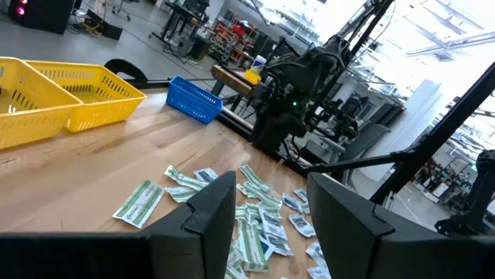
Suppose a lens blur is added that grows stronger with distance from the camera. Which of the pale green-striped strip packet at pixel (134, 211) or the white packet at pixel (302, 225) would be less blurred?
the pale green-striped strip packet

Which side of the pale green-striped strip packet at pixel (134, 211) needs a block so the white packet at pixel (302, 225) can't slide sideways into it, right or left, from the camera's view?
right

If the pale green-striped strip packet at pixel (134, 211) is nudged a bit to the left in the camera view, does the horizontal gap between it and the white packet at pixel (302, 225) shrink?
no

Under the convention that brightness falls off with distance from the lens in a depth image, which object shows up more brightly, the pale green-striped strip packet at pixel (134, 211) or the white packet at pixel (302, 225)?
the pale green-striped strip packet

